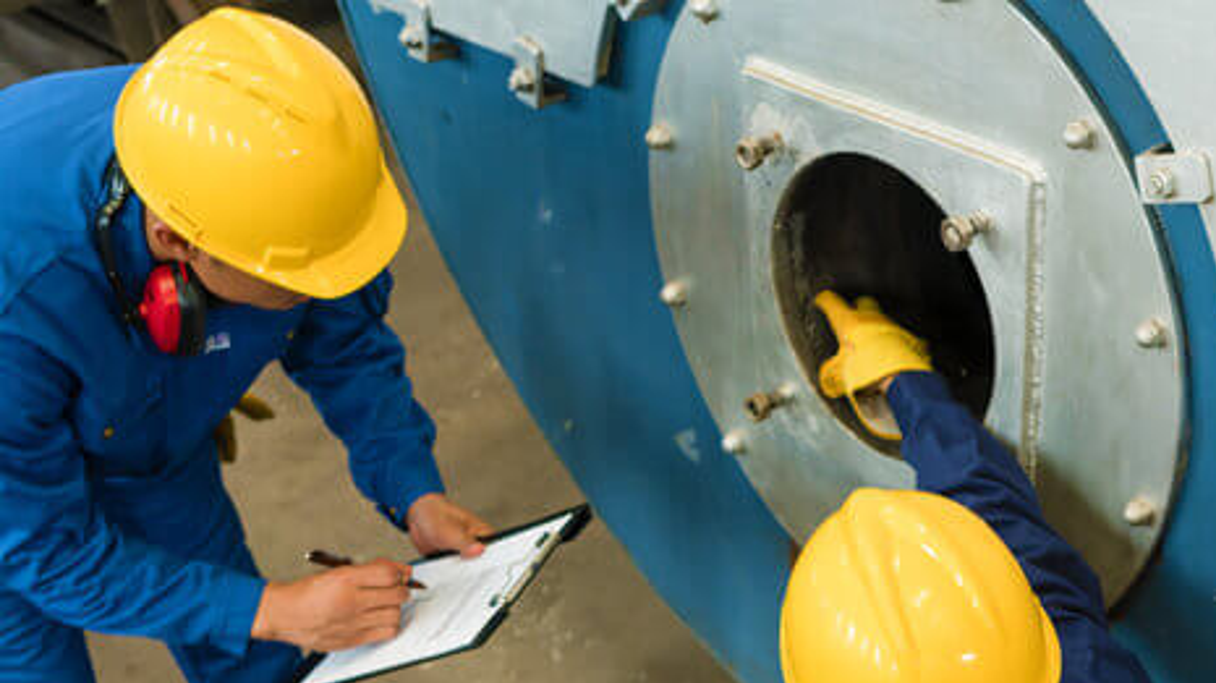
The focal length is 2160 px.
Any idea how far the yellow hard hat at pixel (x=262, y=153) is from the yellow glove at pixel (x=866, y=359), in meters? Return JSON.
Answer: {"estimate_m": 0.584}
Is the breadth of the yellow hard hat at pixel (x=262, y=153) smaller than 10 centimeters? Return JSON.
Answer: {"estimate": false}
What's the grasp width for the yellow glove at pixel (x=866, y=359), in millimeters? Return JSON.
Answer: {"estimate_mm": 105}
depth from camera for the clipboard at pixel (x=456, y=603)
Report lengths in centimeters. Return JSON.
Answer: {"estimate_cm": 221.8}
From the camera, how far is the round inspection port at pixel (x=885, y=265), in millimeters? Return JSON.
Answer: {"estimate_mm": 2210}
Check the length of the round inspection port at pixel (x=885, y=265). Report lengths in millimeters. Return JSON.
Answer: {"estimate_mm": 303}
